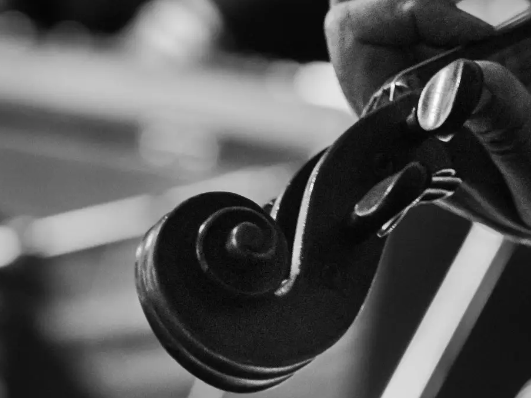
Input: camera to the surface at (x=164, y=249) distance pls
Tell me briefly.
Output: Approximately 49.7 cm.
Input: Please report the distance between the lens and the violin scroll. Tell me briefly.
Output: It's 52.2 cm away.
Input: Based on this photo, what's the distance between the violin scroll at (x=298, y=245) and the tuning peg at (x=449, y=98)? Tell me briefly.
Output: 5.6 cm or so.
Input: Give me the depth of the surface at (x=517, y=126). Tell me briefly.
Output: Roughly 54.4 cm.
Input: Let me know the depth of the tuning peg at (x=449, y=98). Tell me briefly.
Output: That's 52.1 cm.
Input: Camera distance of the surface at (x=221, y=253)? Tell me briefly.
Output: About 50.3 cm from the camera.
